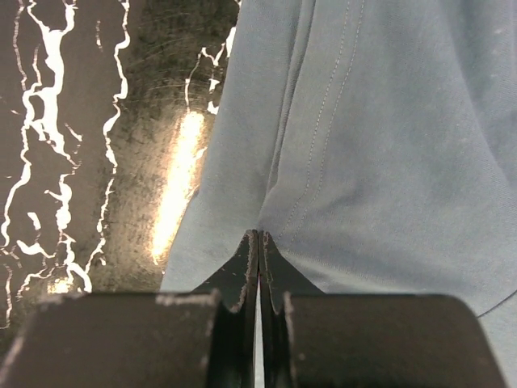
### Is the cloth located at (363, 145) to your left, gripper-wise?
no

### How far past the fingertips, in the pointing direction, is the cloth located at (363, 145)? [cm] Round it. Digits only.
3

